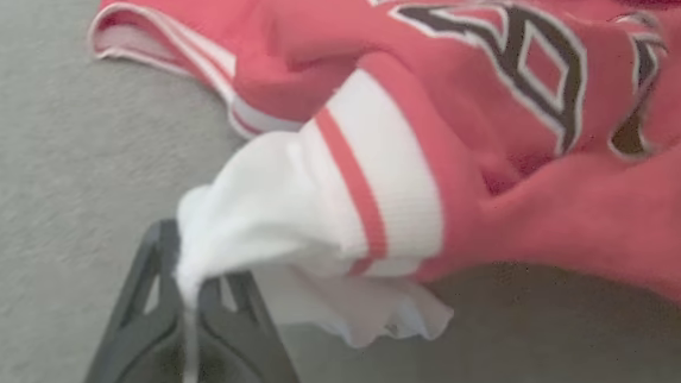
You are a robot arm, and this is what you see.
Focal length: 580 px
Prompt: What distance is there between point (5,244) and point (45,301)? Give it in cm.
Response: 2.9 cm.

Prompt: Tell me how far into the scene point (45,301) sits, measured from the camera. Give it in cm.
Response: 16.5 cm.

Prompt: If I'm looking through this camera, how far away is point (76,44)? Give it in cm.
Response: 26.0 cm.

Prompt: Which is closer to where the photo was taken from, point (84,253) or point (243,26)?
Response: Point (84,253).

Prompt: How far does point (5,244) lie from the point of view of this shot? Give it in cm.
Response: 17.5 cm.

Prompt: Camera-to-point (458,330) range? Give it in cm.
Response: 19.1 cm.

